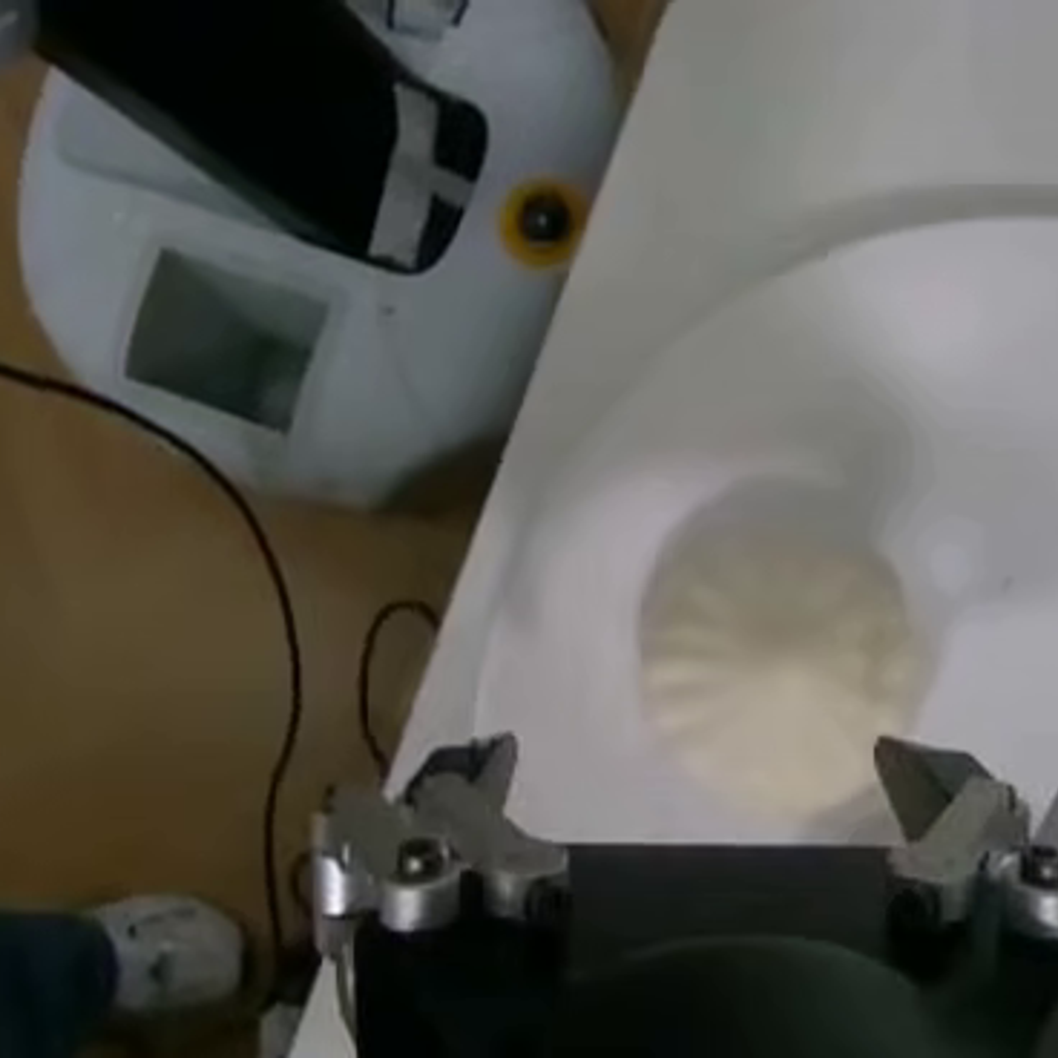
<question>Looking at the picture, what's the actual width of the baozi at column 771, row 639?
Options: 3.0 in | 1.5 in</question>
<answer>3.0 in</answer>
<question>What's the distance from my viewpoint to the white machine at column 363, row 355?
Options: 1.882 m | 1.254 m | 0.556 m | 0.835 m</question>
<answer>0.835 m</answer>
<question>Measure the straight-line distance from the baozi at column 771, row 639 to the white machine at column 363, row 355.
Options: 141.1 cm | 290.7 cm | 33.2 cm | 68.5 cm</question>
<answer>68.5 cm</answer>
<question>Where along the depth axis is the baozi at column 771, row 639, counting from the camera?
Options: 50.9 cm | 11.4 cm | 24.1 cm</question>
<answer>24.1 cm</answer>
